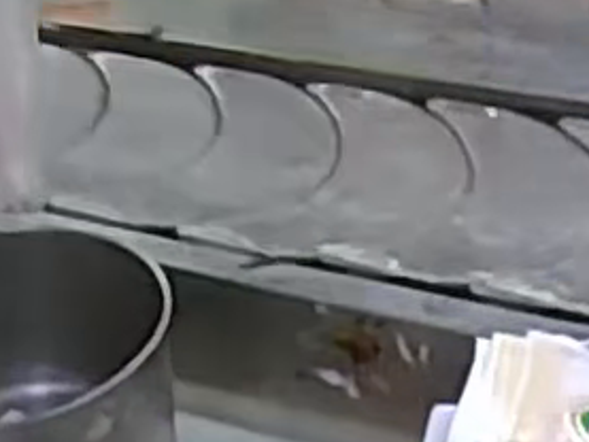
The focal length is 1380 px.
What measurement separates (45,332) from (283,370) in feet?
0.388

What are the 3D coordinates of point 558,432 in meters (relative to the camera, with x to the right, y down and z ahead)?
(0.095, 0.076, 0.501)

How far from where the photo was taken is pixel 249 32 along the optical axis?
0.886 meters

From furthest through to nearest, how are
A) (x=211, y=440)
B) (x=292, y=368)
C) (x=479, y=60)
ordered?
(x=479, y=60) > (x=292, y=368) > (x=211, y=440)

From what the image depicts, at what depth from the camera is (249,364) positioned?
65.7cm

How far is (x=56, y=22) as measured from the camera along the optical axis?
89.3 centimetres

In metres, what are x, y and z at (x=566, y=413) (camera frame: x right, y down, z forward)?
(0.100, 0.070, 0.510)

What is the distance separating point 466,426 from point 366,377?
0.497 ft

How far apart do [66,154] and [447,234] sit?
0.712 ft

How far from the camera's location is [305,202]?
71.4cm

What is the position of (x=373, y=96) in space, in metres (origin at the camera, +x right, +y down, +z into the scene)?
(0.046, -0.073, 0.805)

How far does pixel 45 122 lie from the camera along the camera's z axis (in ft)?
2.590

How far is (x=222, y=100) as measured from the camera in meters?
0.810

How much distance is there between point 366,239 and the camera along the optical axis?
68.9cm

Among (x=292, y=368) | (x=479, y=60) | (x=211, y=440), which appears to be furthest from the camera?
(x=479, y=60)

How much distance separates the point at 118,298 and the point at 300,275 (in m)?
0.088

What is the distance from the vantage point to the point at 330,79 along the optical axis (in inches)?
32.48

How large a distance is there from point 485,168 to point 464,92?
8.0cm

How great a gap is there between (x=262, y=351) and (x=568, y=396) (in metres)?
0.185

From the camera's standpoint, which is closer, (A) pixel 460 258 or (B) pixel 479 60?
(A) pixel 460 258

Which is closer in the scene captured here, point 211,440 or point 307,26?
point 211,440

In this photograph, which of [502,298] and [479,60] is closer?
[502,298]

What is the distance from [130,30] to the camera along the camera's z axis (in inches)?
34.88
